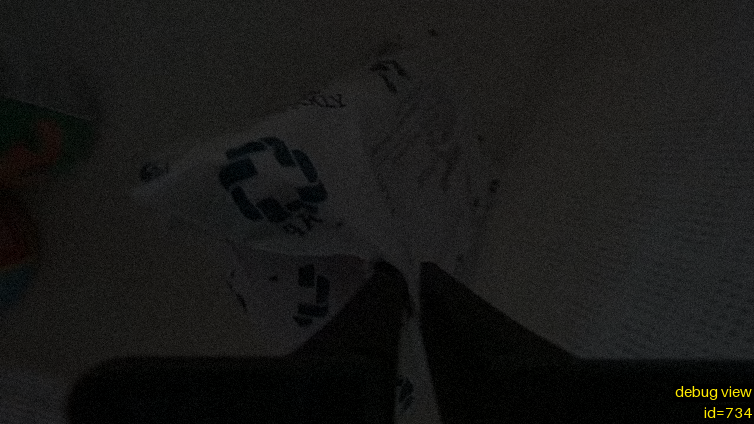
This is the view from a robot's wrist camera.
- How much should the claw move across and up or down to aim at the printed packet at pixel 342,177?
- 1.9 cm to the left and 3.3 cm up.
